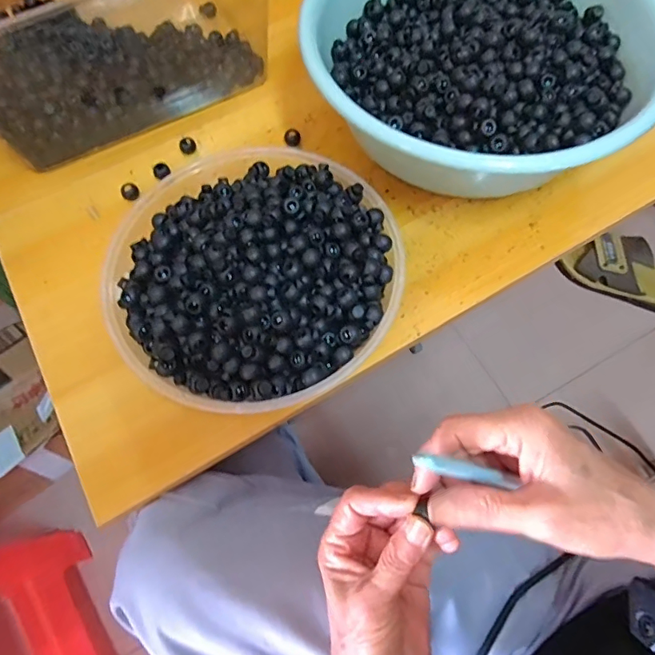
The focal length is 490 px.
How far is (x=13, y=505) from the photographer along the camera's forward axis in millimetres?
776

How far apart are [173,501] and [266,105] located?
382 millimetres

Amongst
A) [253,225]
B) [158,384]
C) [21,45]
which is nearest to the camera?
[158,384]

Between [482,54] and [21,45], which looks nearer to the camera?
[482,54]

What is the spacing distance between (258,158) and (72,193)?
0.19m

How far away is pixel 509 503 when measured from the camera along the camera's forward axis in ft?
0.78

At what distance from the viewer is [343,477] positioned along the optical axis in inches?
32.67

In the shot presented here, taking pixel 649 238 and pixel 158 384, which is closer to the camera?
pixel 158 384

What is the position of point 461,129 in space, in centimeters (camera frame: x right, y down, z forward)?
(10.8, -15.9, 38.8)

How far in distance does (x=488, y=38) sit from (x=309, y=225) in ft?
0.73

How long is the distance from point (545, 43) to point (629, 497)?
14.75 inches

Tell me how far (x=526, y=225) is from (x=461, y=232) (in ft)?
0.19

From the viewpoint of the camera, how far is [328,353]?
35.3 centimetres

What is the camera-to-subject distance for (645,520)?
231 millimetres

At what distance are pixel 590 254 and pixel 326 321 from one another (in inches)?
29.72

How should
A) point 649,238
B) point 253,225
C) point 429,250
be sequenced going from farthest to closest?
1. point 649,238
2. point 429,250
3. point 253,225

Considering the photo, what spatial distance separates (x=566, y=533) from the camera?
0.23 meters

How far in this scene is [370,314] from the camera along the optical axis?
35.9 centimetres

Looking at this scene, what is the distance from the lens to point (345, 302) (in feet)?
1.17

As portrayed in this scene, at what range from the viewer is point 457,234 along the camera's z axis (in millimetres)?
425

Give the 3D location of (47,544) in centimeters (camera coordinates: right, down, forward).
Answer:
(-44.3, 34.2, 77.8)

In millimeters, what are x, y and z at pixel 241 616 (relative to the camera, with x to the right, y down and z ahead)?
(-56, 189, 324)
